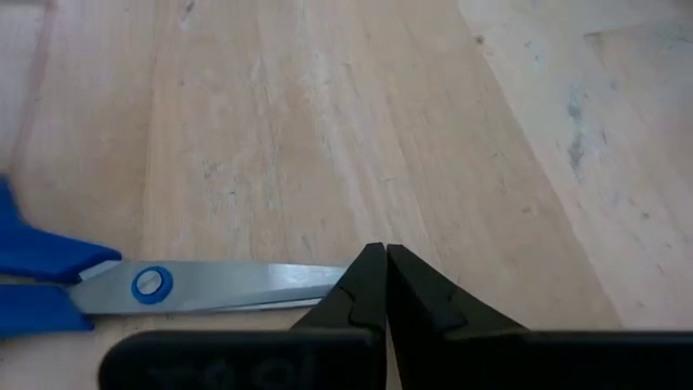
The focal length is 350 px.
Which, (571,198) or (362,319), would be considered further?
(571,198)

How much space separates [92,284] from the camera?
11.0 cm

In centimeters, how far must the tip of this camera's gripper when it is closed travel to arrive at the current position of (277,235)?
3.6

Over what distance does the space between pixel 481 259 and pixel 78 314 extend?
125mm

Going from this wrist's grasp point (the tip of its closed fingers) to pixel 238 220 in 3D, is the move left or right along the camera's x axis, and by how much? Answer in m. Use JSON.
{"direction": "left", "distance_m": 0.048}

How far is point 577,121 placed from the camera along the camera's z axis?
4.93 inches

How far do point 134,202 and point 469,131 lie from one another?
0.123 m

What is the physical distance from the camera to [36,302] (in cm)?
10.3

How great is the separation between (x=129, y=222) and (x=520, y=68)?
0.159 m

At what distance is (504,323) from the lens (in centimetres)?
6.0

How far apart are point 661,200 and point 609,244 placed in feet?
0.084

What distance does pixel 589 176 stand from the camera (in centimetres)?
11.9

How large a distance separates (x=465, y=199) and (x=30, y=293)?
0.449 feet

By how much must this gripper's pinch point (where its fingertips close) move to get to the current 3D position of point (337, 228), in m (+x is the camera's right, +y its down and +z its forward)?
(-0.015, -0.008, 0.006)

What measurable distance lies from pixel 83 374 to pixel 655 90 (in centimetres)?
22.3

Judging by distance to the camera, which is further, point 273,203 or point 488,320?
point 273,203

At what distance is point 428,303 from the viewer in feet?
0.222

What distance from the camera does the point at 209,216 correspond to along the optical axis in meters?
0.122

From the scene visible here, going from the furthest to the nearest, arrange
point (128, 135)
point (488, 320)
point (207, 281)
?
point (128, 135), point (207, 281), point (488, 320)

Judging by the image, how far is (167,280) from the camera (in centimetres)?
11.0

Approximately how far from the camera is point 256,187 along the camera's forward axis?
123mm

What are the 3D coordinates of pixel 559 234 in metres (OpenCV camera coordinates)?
(0.067, 0.012, 0.112)

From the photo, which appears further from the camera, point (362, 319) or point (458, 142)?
point (458, 142)

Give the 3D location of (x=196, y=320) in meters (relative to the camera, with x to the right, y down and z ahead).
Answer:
(-0.048, 0.038, 0.109)

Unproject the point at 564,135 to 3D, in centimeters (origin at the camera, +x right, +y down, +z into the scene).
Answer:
(7.6, -2.2, 12.3)

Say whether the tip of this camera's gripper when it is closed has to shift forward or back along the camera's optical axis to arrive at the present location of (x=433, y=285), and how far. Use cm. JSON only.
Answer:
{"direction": "back", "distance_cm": 3.3}

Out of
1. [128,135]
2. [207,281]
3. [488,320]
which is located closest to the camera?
[488,320]
